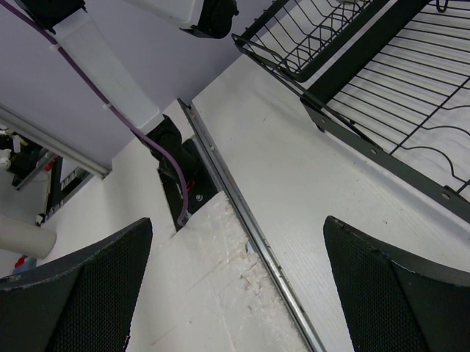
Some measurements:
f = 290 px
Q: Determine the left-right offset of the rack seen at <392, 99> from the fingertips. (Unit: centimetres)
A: Right 22.2 cm.
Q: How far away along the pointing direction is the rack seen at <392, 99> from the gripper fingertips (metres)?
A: 0.277 m.
